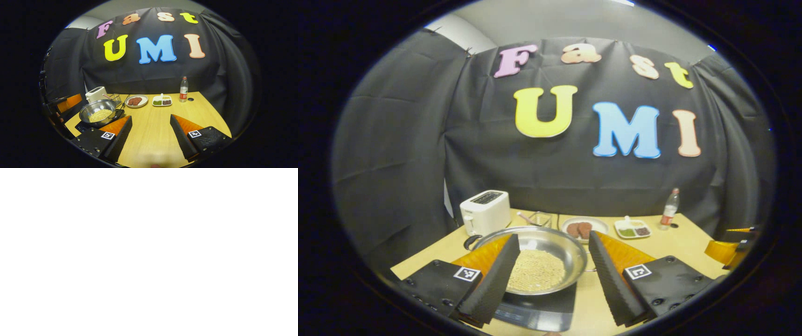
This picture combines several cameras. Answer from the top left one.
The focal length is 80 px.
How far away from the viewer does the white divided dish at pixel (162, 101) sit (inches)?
The white divided dish at pixel (162, 101) sits 23.8 in from the camera.

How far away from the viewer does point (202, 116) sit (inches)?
Point (202, 116) sits 13.7 in from the camera.

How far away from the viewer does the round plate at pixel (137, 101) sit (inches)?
The round plate at pixel (137, 101) sits 24.8 in from the camera.

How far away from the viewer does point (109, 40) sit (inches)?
Point (109, 40) sits 24.8 in from the camera.

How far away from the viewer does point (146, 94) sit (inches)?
Point (146, 94) sits 30.4 in from the camera.

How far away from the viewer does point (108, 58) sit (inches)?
Point (108, 58) sits 27.7 in from the camera.

